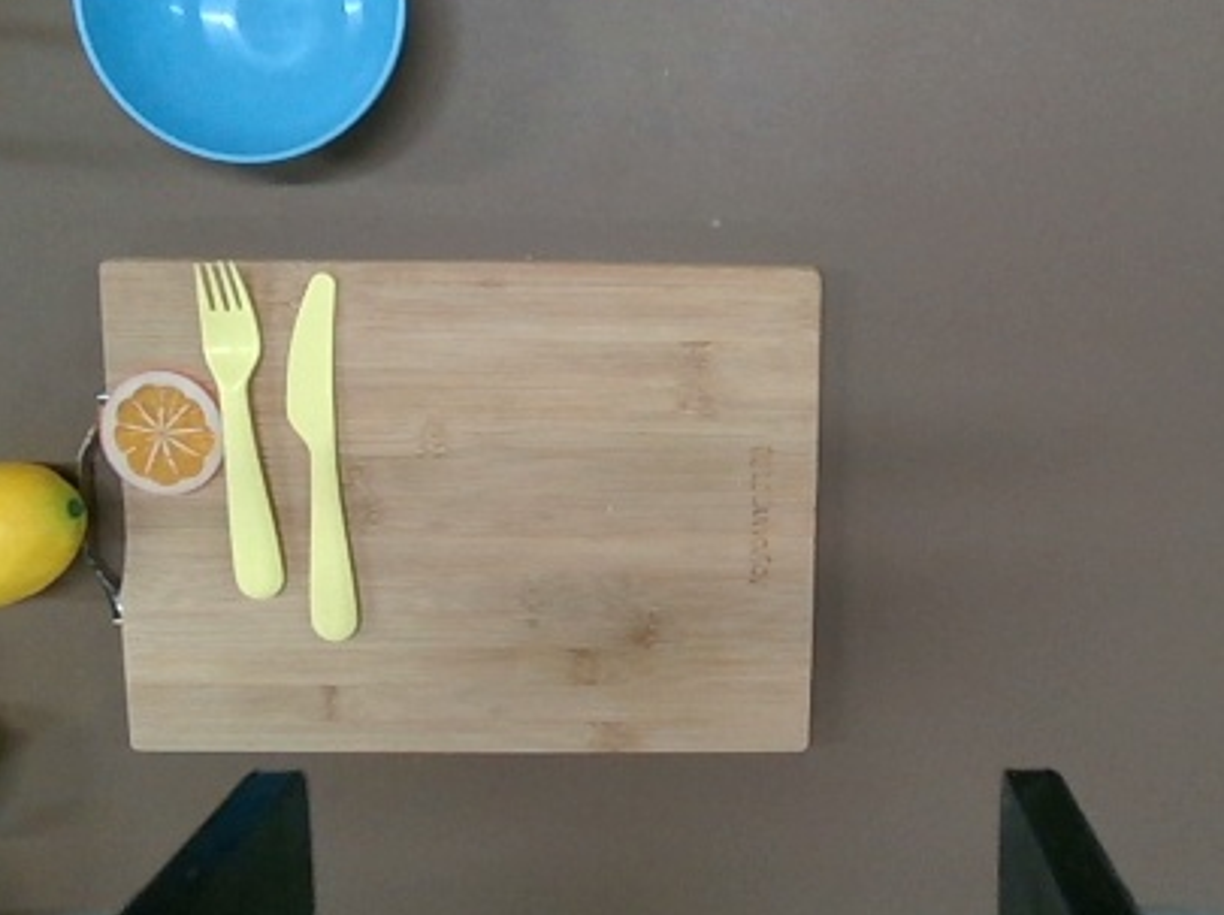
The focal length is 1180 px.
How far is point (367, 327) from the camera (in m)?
0.54
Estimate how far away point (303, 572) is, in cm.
55.3
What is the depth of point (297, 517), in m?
0.55
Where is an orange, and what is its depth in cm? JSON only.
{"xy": [161, 433], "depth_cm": 54.0}
